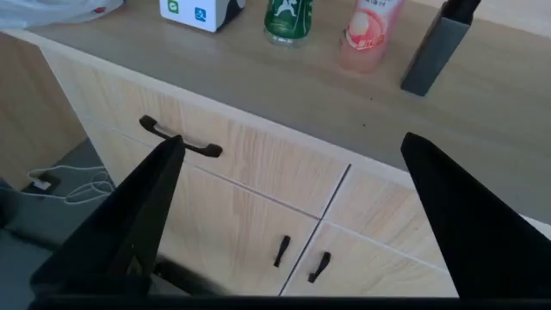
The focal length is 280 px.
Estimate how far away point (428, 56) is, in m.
0.343
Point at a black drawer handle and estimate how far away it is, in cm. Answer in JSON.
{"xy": [325, 258], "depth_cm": 46.3}
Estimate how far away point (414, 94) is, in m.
0.398
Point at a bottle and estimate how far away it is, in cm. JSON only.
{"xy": [364, 40], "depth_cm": 37.1}
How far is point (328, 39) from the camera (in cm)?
46.2
